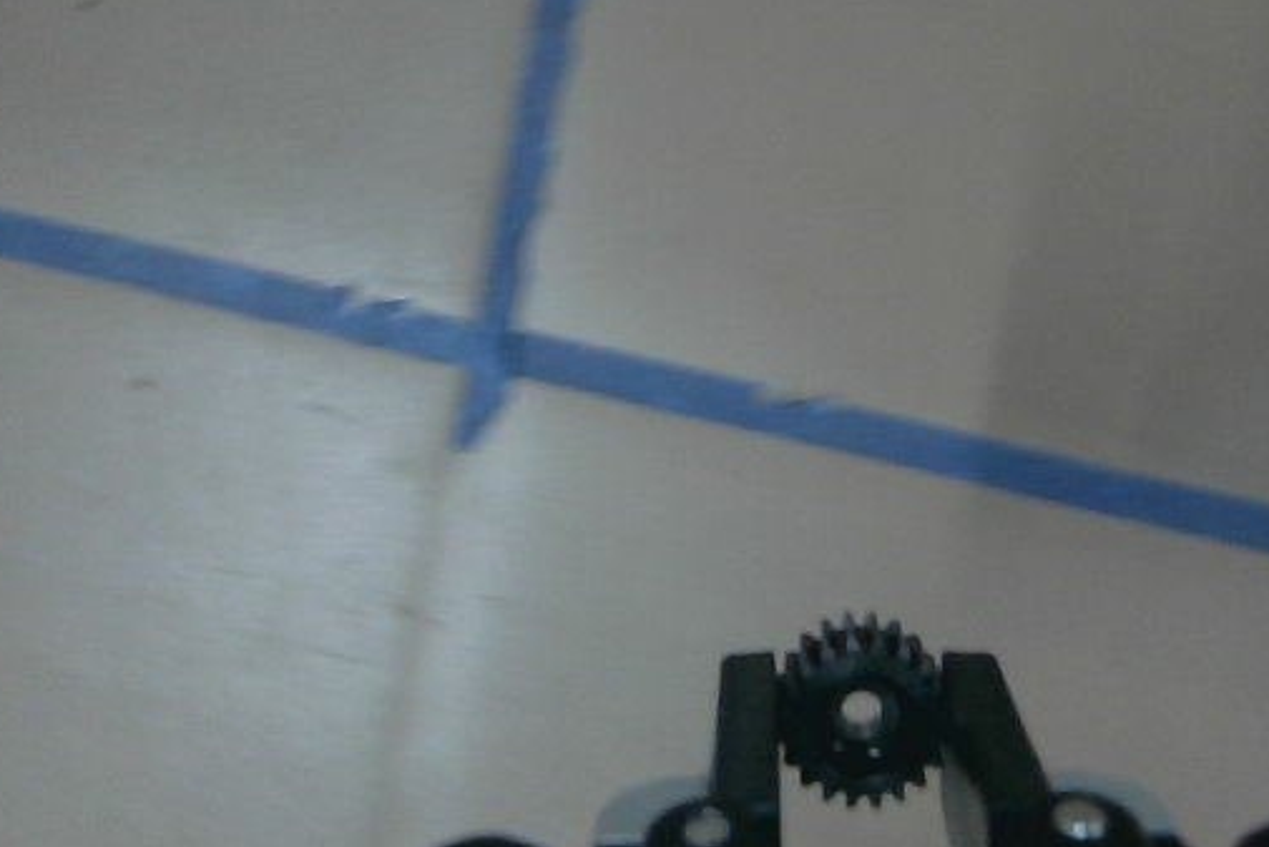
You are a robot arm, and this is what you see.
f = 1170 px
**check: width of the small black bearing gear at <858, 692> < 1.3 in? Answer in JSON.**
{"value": true}

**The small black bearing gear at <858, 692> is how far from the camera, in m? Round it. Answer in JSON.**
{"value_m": 0.14}

